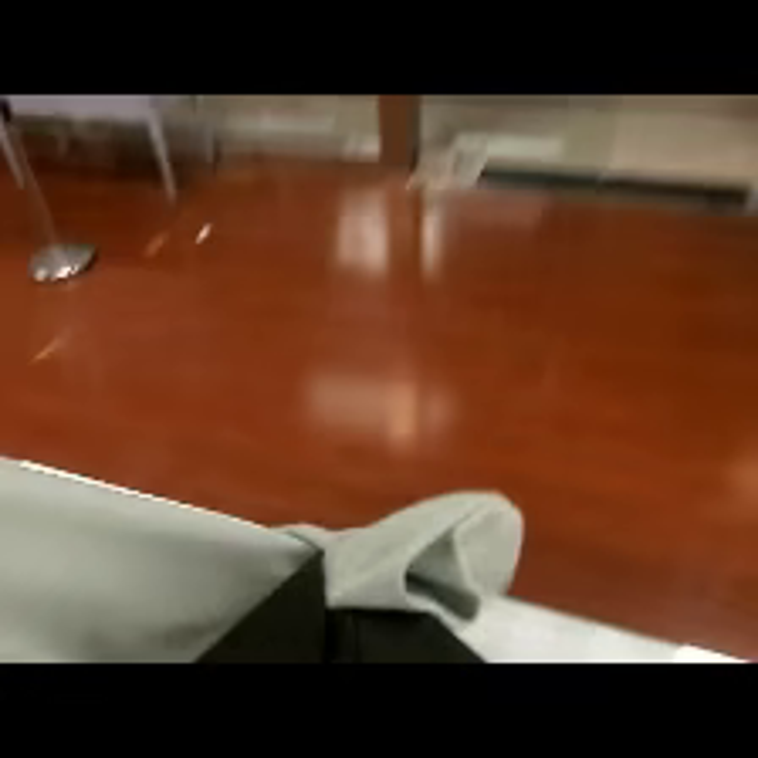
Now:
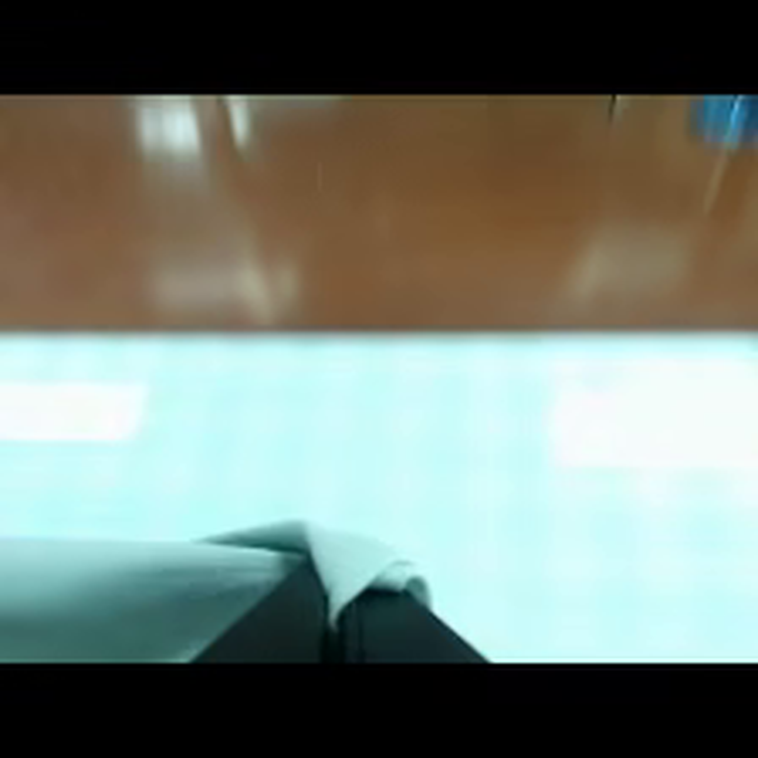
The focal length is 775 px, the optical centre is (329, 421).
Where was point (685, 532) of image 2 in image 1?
out of view
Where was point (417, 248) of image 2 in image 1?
[569, 512]
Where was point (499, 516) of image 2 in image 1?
out of view
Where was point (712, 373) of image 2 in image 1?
out of view
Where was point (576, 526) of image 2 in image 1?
out of view
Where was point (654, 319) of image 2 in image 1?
out of view
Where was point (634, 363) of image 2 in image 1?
out of view
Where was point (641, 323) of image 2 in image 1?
out of view
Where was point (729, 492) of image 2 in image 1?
out of view
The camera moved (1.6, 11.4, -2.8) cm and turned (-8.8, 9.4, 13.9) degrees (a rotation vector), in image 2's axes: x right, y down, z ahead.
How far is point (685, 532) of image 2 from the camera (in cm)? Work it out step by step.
Same point in image 1: out of view, so can't triangulate
Depth ≈ 67.0 cm
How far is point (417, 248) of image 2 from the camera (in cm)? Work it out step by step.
Same point in image 1: (569, 512)
Lens distortion: small
Without the rotation = (569, 512) rotated by (8.8, -9.4, -13.9) degrees = (436, 349)
Parallax in y = 349 - 248 = 101 px
Pixels from centre = 349 - 421 = -72 px
Depth = (focal length × move down - pixels from centre × move ahead) / parallax = (775 × 11.4 - (-72) × (-2.8)) / 101 = (8835 - 201.6) / 101 = 8633.4 / 101 = 85.5 cm
